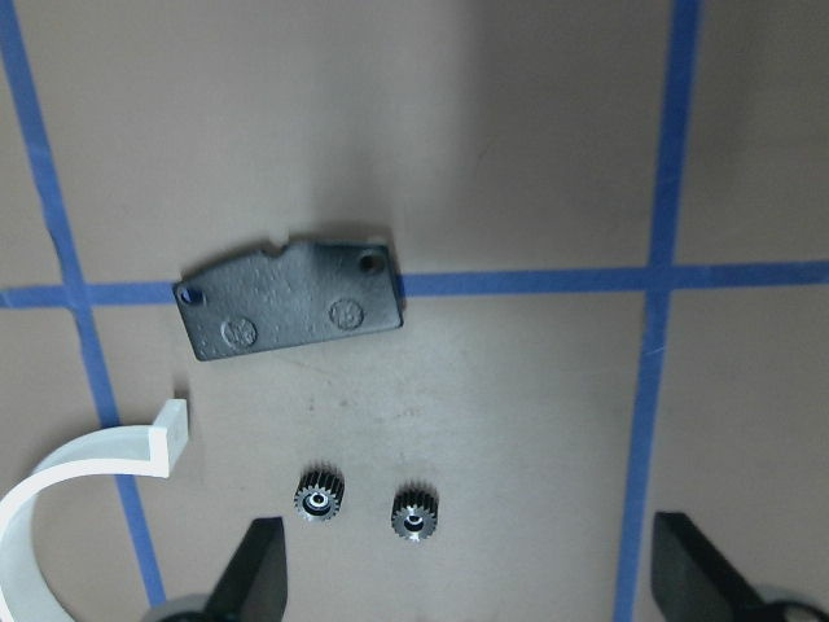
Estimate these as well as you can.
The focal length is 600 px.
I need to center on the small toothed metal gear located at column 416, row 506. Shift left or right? It's left for the small toothed metal gear located at column 416, row 506.
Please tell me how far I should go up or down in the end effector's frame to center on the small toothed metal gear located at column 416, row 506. The gripper's vertical error to the small toothed metal gear located at column 416, row 506, expressed in its own frame, is 4.4 centimeters down.
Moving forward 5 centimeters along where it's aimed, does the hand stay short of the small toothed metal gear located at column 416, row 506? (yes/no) yes
